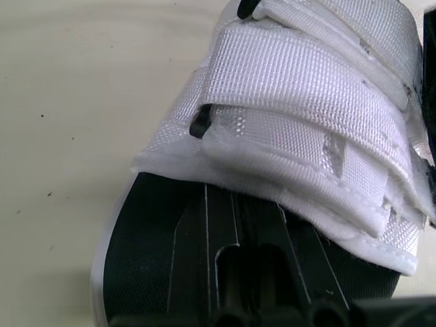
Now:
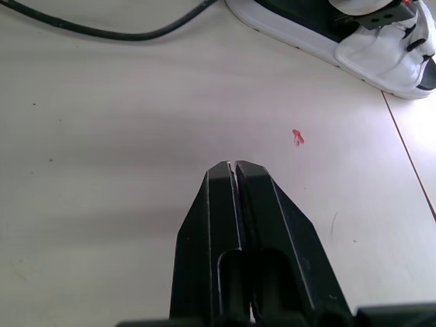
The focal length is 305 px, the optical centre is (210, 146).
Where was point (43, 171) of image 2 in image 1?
[39, 223]
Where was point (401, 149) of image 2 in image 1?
out of view
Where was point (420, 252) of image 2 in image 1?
out of view
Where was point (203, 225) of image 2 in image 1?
on the gripper
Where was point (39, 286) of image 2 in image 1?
out of view
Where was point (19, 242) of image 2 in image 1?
out of view
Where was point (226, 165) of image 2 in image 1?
on the gripper
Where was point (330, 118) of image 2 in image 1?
out of view
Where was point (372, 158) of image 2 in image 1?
out of view
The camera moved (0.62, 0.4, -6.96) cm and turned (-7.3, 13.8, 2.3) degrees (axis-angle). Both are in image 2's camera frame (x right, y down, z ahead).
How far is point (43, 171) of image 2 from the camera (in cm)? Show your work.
In image 1: (39, 223)
Lens distortion: small
Corrected for the turn = (39, 223) rotated by (7.3, -13.8, -2.3) degrees = (-65, 202)
Shift in x = -65 - 43 = -108 px
Pixels from centre = -65 - 210 = -275 px
Depth = (focal length · move right - pixels from centre · move ahead) / shift = (305 · 0.62 - (-275) · (-6.96)) / (-108) = (189.1 - 1914) / (-108) = -1724.9 / (-108) = 16.0 cm
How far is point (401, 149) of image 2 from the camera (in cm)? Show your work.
In image 1: out of view, so can't triangulate
Estimated depth ≈ 30.9 cm
